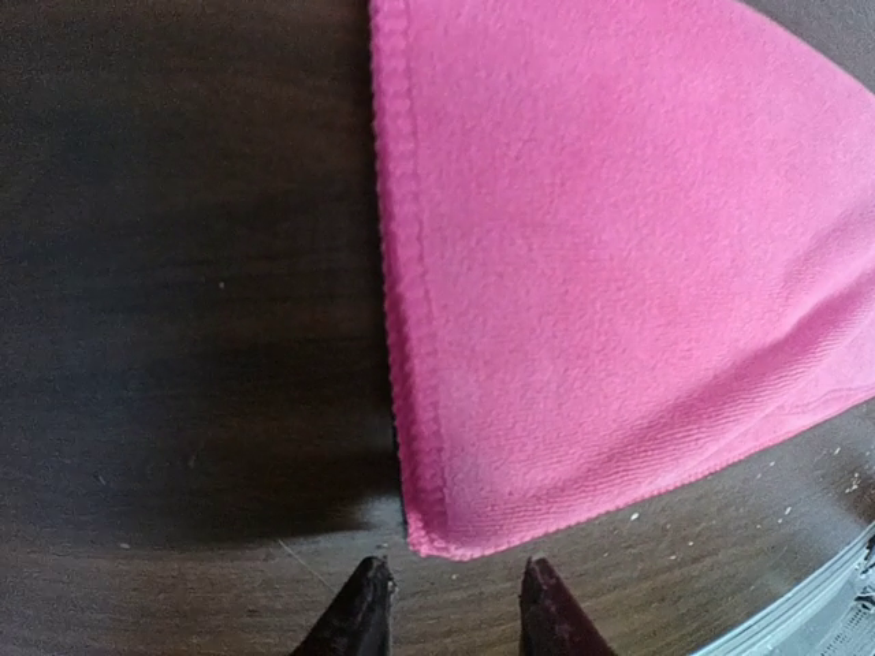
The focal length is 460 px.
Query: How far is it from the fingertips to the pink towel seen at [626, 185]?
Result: Around 9.7 cm.
